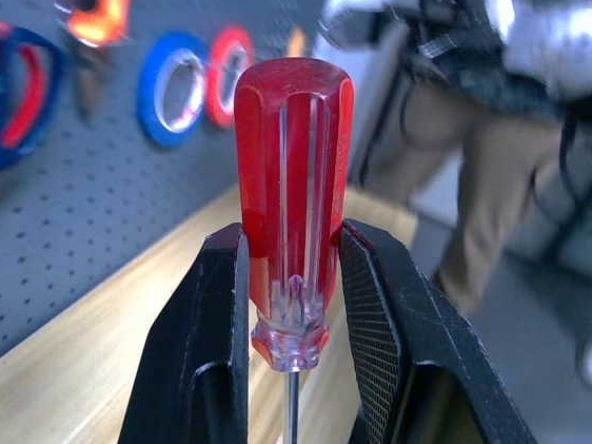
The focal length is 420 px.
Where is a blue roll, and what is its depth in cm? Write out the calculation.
Position in the image: (176, 50)
Opposite edges: (168, 147), (175, 32)
Apparent span = sqrt((175 - 168)^2 + (147 - 32)^2) = 115 px
Physical span: about 11.3 cm
Distance from the camera = focal length * physical span / apparent span = 420 * 11.3 / 115 = 41.3 cm
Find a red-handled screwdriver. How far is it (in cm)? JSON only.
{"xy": [293, 102], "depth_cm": 8.7}
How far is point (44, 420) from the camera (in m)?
0.317
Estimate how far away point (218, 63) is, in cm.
44.9
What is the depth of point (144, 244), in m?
0.494
